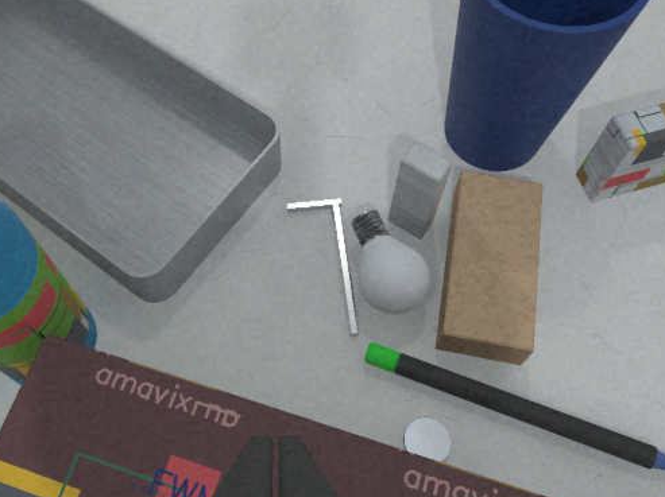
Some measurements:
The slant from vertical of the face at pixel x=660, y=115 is 90°.
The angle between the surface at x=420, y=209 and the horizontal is 90°.
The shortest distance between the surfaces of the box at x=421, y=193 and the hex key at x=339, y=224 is 2 cm.
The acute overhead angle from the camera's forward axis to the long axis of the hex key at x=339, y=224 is 11°.
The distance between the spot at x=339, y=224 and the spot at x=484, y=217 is 7 cm.
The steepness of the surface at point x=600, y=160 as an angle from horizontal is 90°.
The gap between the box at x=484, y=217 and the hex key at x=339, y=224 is 3 cm.
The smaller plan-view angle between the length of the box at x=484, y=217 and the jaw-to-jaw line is 78°.
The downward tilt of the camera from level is 65°.
